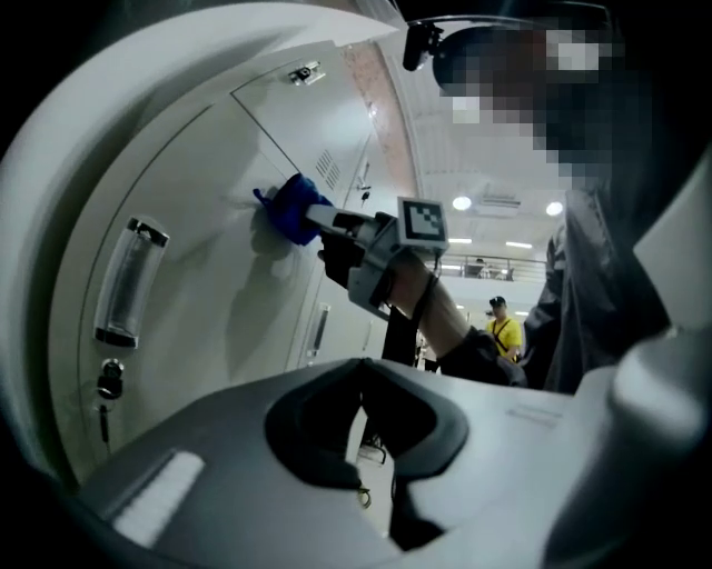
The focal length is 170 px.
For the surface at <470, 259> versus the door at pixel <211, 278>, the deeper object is the surface at <470, 259>.
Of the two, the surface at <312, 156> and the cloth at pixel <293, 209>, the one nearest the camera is the cloth at pixel <293, 209>.
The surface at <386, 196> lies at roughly 62.7 centimetres from the camera.
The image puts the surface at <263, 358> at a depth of 20.8 centimetres.
